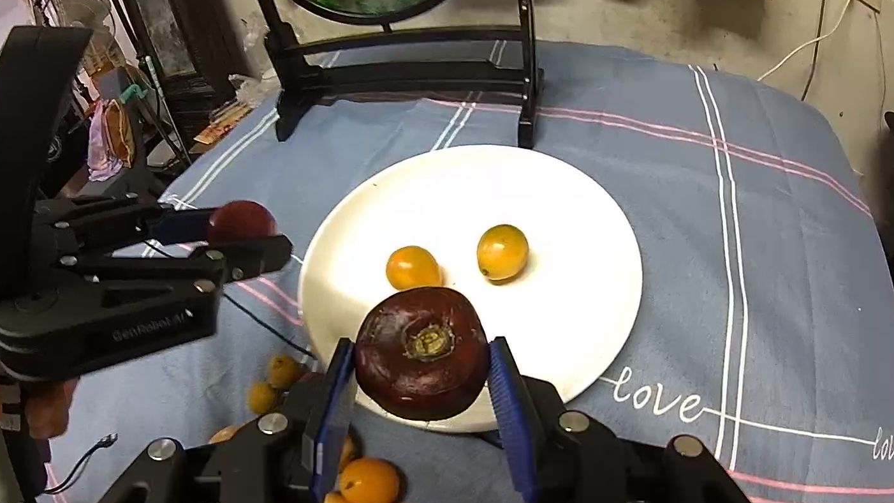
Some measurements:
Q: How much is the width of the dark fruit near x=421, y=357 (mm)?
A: Approximately 39 mm.
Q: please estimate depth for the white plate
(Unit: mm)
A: Approximately 260 mm.
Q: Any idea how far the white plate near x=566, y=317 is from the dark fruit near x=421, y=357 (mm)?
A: Approximately 183 mm.
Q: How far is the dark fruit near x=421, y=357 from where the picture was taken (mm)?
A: Approximately 108 mm.
